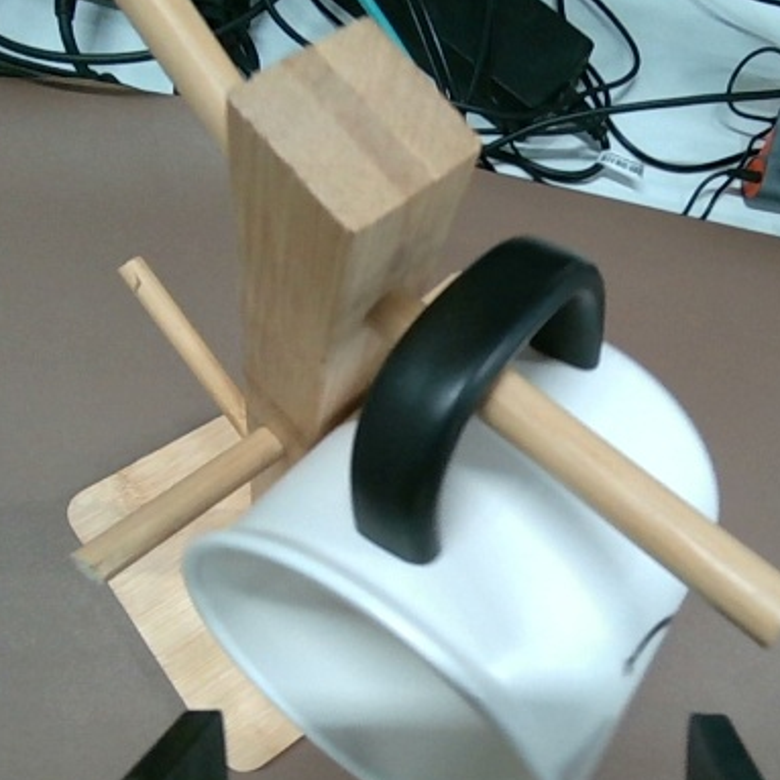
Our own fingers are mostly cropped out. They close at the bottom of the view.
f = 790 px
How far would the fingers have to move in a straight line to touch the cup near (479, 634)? 4.0 cm.
